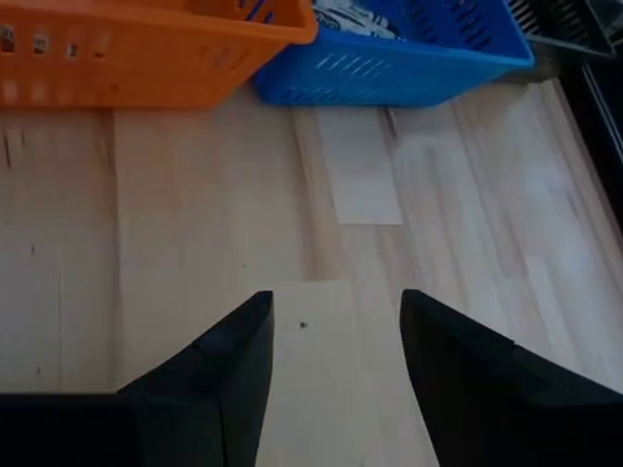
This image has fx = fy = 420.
### Is the orange basket at <74, 59> to the gripper's left or to its right?
My answer: left.

### To aim straight at the orange basket at <74, 59>, how far up or down in the tool frame should the gripper travel?
I'd say 6.1 centimeters up.

### Compute the distance along the gripper's forward axis from the finger tips to the orange basket at <74, 59>.
About 3.1 centimeters, forward only.

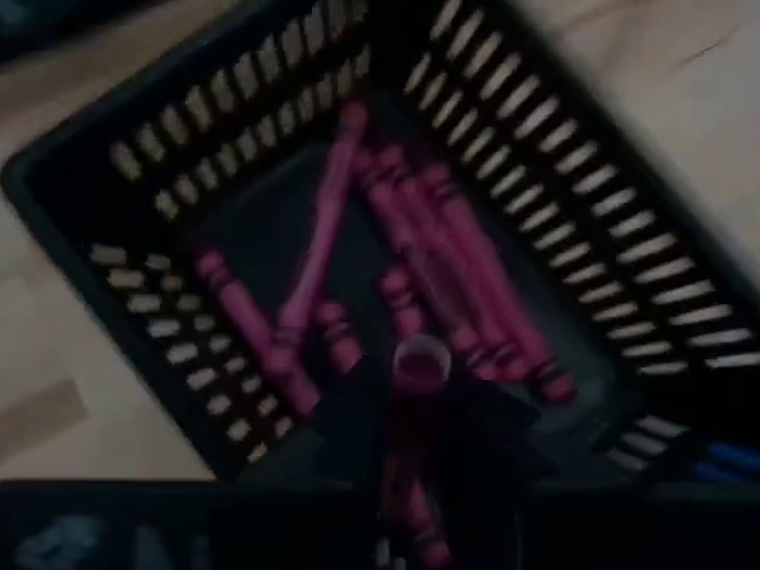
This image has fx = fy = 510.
### Is the black basket at <600, 238> to the gripper's left or to its right?
My answer: right.

### To aim straight at the black basket at <600, 238>, how far up or down in the tool frame should the gripper travel?
I'd say 2.3 centimeters up.

### Compute the distance along the gripper's forward axis from the finger tips to the black basket at <600, 238>.
About 3.3 centimeters, forward only.

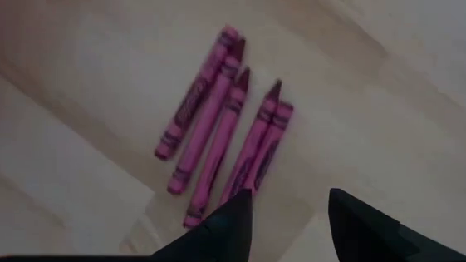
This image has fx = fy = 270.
### Is the pink crayons at <228, 125> to the gripper's left or to its right?
My answer: left.

### To aim straight at the pink crayons at <228, 125>, how far up or down in the tool frame should the gripper travel?
I'd say 1.8 centimeters up.

### Compute the distance along the gripper's forward axis from the finger tips to the pink crayons at <228, 125>.
About 4.4 centimeters, forward only.

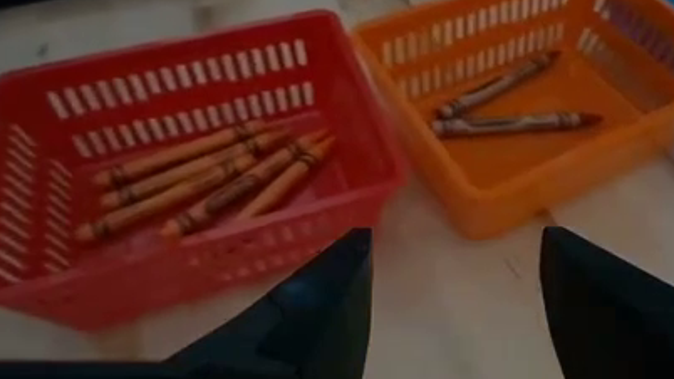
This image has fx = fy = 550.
### Is the red basket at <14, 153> to the gripper's left or to its right?
My answer: left.

### Compute the distance along the gripper's forward axis from the finger tips to the red basket.
About 10.9 centimeters, forward only.

